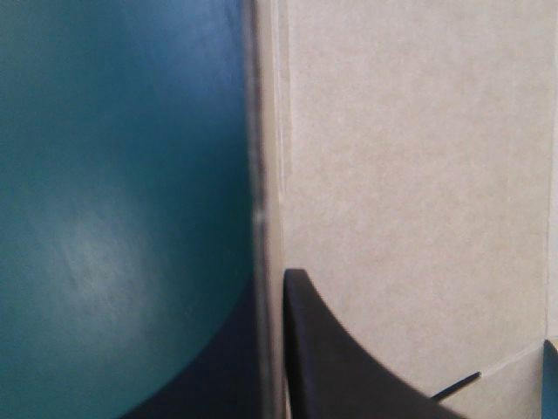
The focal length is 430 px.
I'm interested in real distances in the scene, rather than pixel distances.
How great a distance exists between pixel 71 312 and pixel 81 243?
40 millimetres

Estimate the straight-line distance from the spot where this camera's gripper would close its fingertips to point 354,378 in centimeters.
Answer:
5.3

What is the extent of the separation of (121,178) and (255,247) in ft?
0.263

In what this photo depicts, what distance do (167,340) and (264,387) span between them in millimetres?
194

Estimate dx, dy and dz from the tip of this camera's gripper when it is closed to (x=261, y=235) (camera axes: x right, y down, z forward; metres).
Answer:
(-0.009, -0.006, 0.116)

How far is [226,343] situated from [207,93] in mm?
164

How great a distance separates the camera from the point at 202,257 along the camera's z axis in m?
0.236

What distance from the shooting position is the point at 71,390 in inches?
9.65

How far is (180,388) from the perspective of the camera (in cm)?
6.6

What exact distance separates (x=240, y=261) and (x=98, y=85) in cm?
11.7

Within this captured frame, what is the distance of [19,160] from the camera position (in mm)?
222

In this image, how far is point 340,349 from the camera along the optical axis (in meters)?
0.077

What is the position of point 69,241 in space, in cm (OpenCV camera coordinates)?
(-11.0, 2.8, 23.1)

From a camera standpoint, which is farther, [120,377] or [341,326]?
[120,377]

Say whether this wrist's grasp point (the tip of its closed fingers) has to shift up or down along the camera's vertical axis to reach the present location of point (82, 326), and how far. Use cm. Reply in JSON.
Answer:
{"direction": "down", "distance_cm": 4.5}

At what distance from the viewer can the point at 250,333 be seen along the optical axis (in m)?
0.084

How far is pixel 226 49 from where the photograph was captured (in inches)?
8.63

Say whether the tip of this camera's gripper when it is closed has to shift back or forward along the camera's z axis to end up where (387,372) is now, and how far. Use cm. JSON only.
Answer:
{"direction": "back", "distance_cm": 4.9}

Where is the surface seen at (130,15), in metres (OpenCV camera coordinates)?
(-0.071, -0.085, 0.213)

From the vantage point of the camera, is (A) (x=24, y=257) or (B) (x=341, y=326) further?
(A) (x=24, y=257)

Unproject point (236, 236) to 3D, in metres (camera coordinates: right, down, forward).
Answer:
(-0.021, 0.027, 0.236)

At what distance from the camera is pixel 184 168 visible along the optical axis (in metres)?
0.228

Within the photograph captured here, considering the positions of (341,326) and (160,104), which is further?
(160,104)

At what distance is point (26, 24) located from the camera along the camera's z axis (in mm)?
210
